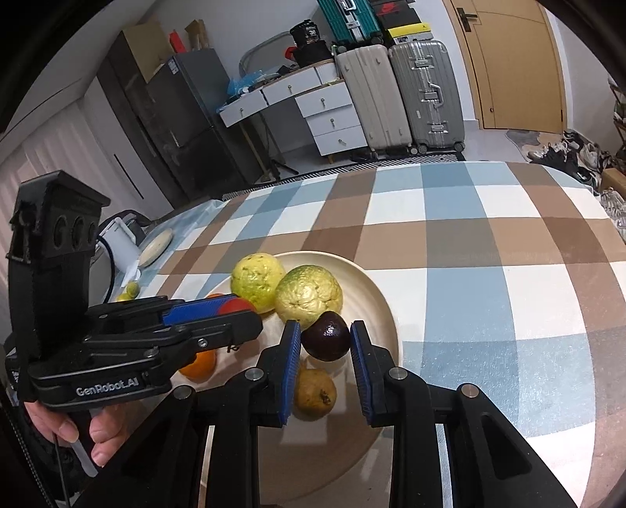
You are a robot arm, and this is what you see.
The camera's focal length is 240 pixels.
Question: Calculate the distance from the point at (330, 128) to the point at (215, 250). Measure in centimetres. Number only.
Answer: 155

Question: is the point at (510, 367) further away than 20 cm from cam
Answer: No

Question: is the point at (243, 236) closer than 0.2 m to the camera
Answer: No

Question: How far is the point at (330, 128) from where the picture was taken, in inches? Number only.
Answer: 60

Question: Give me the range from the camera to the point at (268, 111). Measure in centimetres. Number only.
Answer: 196

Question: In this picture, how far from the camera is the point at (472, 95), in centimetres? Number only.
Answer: 140

